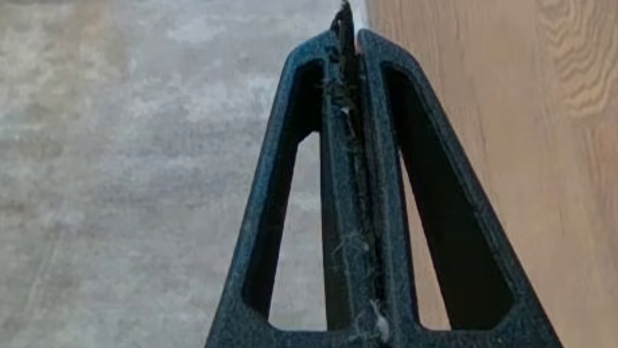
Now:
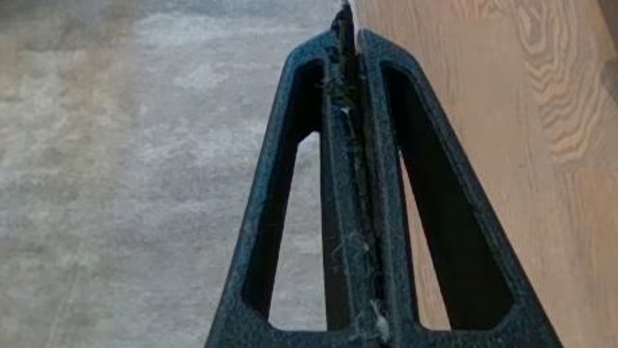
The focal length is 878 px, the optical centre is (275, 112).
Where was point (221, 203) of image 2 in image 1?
[215, 159]
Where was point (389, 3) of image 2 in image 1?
out of view
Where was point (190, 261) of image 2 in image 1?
[182, 219]
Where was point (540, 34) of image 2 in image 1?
out of view
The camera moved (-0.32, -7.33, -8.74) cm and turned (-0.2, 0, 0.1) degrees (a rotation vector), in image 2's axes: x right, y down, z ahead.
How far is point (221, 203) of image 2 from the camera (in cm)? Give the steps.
In image 1: (215, 159)
Lens distortion: small
Without the rotation = (215, 159) rotated by (0.2, 0, -0.1) degrees = (215, 156)
Parallax in y = 156 − 203 = -47 px
Pixels from centre = 156 − 112 = 44 px
Depth = (focal length × move down − pixels from centre × move ahead) / parallax = (878 × (-7.33) − 44 × (-8.74)) / (-47) = (-6435.74 − (-384.56)) / (-47) = -6051.18 / (-47) = 128.7 cm
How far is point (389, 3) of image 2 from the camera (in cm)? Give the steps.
In image 1: out of view, so can't triangulate
Depth ≈ 153.2 cm
